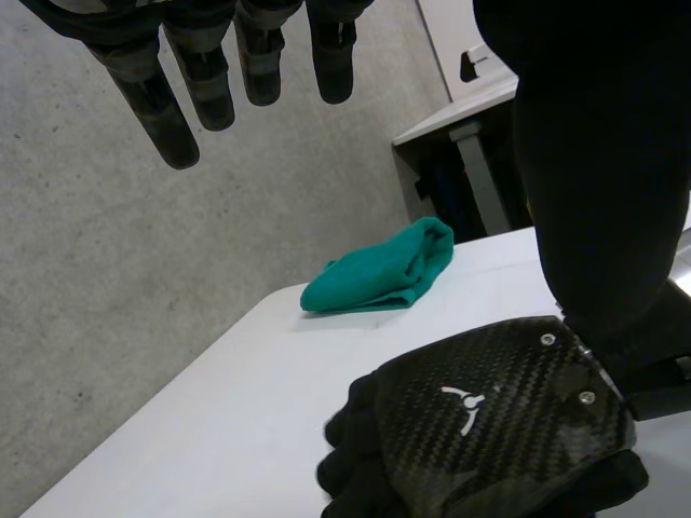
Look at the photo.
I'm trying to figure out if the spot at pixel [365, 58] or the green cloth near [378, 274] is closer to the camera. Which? The green cloth near [378, 274] is in front.
